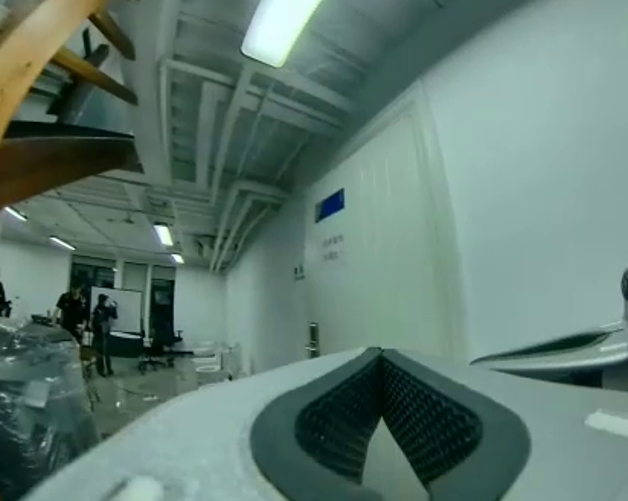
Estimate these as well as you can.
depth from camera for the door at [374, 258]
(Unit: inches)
35.4
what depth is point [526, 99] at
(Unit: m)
0.382
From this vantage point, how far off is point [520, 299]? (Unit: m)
0.406
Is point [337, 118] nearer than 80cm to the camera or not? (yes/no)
no
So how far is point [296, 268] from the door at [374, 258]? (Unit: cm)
93.8
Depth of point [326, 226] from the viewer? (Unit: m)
1.248
